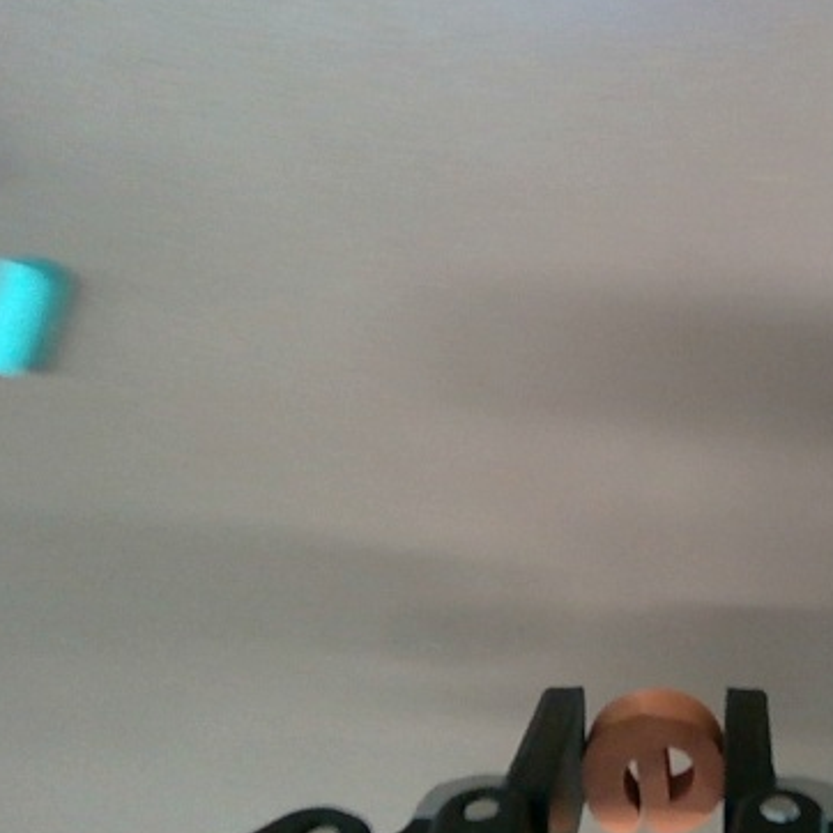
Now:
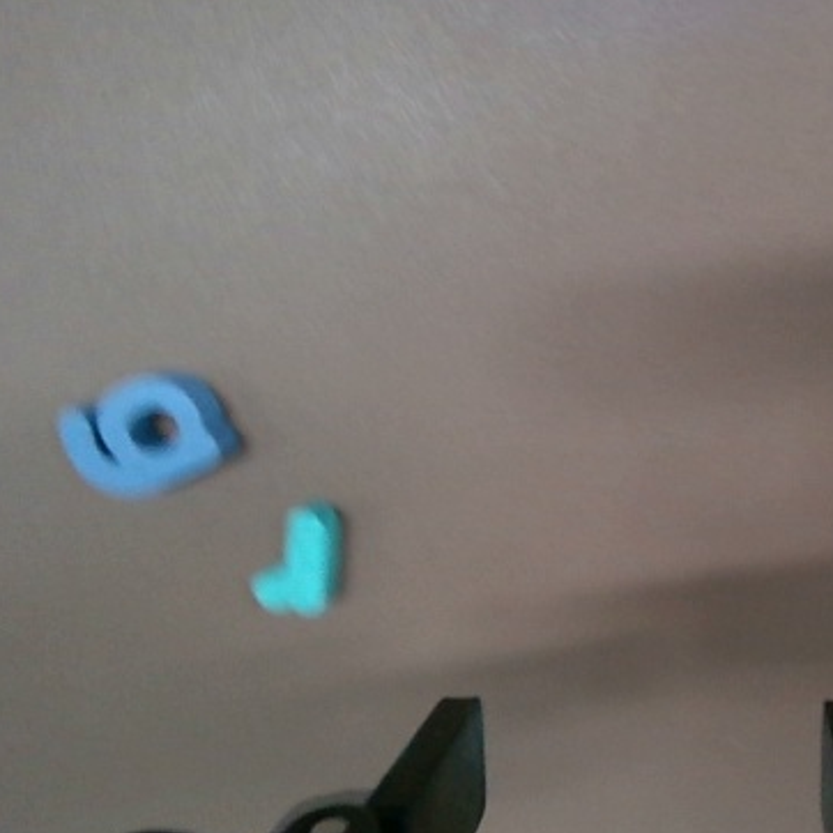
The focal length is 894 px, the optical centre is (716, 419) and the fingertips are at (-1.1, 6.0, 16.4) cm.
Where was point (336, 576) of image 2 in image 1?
[44, 346]
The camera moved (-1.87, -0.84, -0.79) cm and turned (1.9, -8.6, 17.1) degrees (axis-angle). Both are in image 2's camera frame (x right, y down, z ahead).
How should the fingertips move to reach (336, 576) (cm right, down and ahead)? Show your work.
Same point in image 1: (44, 346)
Lens distortion: small
Without the rotation = (44, 346) rotated by (-1.9, 8.6, -17.1) degrees = (243, 544)
Shift in x = 243 - 336 = -93 px
Pixels from centre = 243 - 716 = -473 px
Depth = (focal length * move right - pixels from centre * move ahead) / shift = (894 * (-1.87) - (-473) * (-0.79)) / (-93) = (-1671.78 - 373.67) / (-93) = -2045.45 / (-93) = 22.0 cm
Right of the camera = (x - centre x) * depth / focal length = (336 - 716) * 22.0 / 894 = -9.4 cm
Down from the camera = (y - centre y) * depth / focal length = (576 - 419) * 22.0 / 894 = 3.9 cm
Offset = (right, down, depth) - fingertips = (-9.4, 3.9, 22.0) - (-1.1, 6.0, 16.4) = (-8.3, -2.1, 5.6) cm
Between the fingers? no
